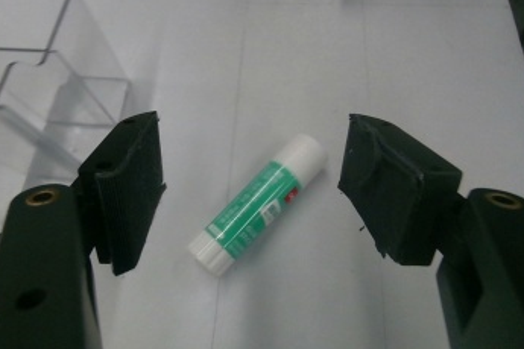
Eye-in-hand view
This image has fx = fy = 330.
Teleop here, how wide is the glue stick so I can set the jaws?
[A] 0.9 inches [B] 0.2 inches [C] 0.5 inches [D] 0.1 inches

[A] 0.9 inches

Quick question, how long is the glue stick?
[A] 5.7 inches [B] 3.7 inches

[B] 3.7 inches

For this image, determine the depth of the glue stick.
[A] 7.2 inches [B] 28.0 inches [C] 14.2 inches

[A] 7.2 inches

